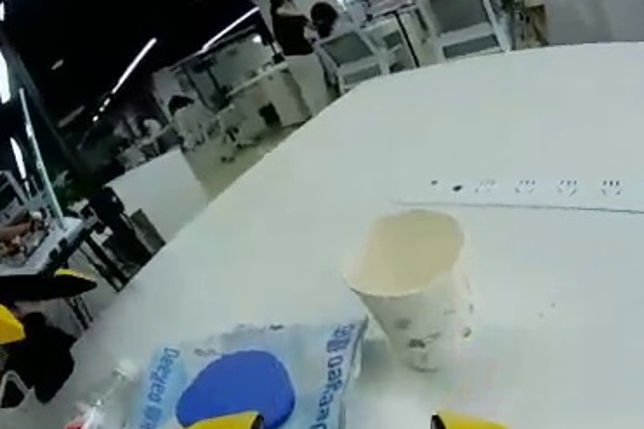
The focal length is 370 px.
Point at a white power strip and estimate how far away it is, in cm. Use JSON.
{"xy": [606, 198], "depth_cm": 24.9}
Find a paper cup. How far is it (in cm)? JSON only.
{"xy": [410, 294], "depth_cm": 16.4}
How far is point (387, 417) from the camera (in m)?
0.204
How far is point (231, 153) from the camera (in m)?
4.587
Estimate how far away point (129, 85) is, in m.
4.104
